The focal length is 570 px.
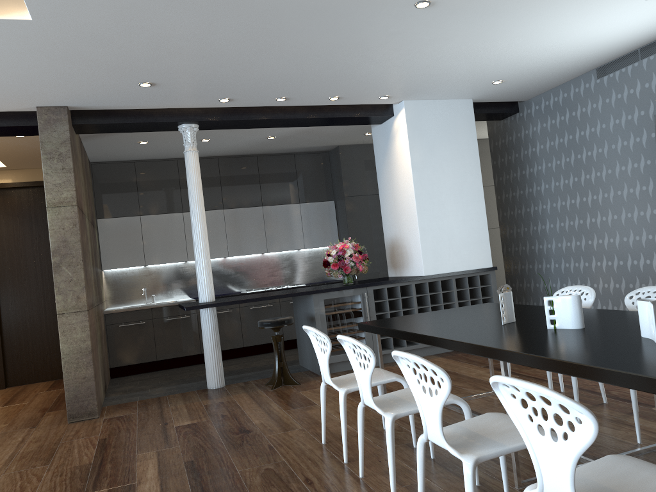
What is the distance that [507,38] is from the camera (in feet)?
16.3

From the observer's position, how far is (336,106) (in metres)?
6.66

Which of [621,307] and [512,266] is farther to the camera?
[512,266]

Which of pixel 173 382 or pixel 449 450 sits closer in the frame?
pixel 449 450

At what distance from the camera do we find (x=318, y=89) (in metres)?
5.84

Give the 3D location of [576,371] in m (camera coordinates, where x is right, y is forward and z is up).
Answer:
(0.97, 2.21, -0.49)

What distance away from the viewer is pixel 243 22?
406cm

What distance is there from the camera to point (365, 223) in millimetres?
8826

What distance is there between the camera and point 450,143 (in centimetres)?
679

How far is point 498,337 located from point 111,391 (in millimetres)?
5189

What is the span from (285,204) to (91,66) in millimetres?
4578

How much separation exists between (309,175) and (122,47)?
494 centimetres

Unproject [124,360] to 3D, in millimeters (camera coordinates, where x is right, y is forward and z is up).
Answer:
(-2721, 7601, -1539)

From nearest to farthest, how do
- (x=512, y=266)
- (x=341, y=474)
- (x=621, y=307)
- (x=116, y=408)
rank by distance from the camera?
(x=341, y=474) < (x=116, y=408) < (x=621, y=307) < (x=512, y=266)

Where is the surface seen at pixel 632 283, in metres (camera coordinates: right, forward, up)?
(3.23, 6.03, -0.40)

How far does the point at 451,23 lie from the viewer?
4.51 m

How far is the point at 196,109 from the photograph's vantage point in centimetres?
614

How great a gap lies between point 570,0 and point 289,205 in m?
5.32

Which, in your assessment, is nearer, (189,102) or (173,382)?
(189,102)

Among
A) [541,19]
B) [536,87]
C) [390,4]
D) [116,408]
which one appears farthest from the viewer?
[536,87]

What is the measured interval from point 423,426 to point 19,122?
16.7ft

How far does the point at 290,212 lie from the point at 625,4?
215 inches

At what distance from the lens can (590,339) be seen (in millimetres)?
2657
